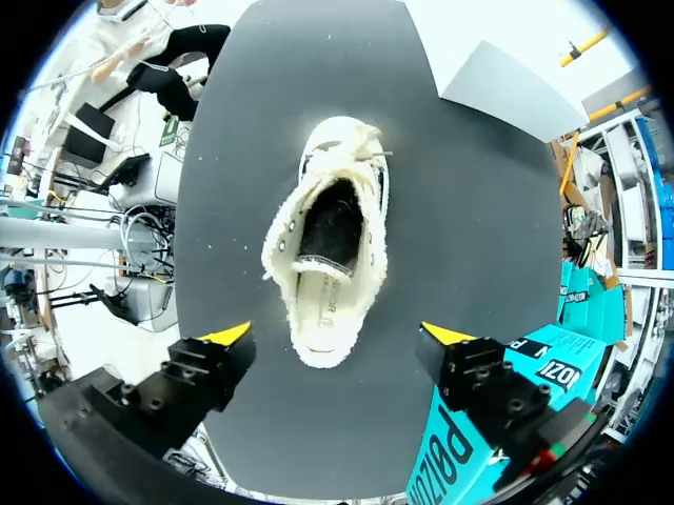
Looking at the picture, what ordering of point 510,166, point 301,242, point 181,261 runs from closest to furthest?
point 301,242 → point 181,261 → point 510,166

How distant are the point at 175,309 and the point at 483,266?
1.155 meters

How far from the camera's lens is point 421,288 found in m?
0.257

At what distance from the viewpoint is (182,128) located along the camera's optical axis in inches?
37.02

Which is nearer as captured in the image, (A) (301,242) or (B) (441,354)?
(B) (441,354)

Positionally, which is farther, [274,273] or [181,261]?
[181,261]

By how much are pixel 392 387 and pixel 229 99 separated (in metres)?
0.478

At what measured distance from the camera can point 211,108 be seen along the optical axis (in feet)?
0.799

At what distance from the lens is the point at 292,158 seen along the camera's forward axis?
24.9cm

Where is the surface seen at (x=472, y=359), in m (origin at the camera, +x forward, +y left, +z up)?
(0.061, -0.047, -0.038)

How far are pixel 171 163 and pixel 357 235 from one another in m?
1.030

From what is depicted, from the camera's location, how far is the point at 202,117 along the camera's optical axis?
243 millimetres

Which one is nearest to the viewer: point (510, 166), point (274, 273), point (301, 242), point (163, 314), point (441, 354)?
point (441, 354)

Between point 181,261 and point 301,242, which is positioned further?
point 181,261

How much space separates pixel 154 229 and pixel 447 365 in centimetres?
116.3

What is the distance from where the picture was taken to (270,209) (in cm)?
24.8

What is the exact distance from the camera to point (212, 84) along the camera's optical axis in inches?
9.57

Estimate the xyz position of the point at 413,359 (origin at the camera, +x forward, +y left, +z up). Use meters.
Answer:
(0.255, -0.098, -0.143)

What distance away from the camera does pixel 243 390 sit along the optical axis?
24.4 centimetres

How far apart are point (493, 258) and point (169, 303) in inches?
44.86

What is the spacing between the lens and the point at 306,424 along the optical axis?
0.247 meters

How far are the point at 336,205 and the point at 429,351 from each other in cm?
13.8

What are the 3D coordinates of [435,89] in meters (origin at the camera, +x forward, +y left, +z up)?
(0.258, -0.153, 0.257)
